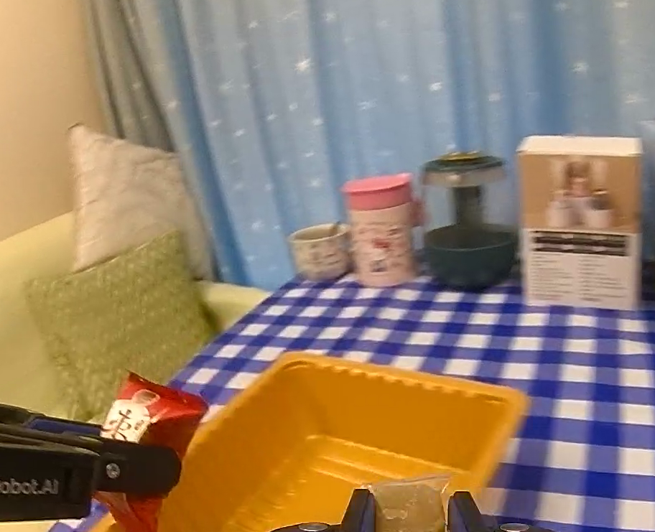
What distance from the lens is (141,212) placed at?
135.7cm

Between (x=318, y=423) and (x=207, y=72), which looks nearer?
(x=318, y=423)

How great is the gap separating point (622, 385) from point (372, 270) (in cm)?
38.8

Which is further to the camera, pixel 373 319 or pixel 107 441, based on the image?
pixel 373 319

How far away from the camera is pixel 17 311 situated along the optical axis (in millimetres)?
1202

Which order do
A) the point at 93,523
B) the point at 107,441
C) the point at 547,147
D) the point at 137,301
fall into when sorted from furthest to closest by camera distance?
the point at 137,301 > the point at 547,147 > the point at 93,523 > the point at 107,441

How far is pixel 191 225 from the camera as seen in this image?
4.799 feet

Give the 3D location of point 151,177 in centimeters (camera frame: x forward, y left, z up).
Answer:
(141.9, 48.5, 25.6)

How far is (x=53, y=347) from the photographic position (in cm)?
122.6

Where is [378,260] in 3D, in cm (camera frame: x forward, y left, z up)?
(72.9, -6.8, 0.8)

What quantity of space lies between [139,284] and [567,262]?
0.996 meters

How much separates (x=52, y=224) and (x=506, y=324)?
4.146ft

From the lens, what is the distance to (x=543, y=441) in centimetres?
38.0

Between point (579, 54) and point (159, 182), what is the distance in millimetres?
1085

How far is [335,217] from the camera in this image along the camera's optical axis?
3.914 ft

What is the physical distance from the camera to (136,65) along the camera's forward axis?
1.508 metres

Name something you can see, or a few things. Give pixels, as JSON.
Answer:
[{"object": "clear-wrapped brown sweet", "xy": [408, 510]}]

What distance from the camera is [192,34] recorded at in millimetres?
1257
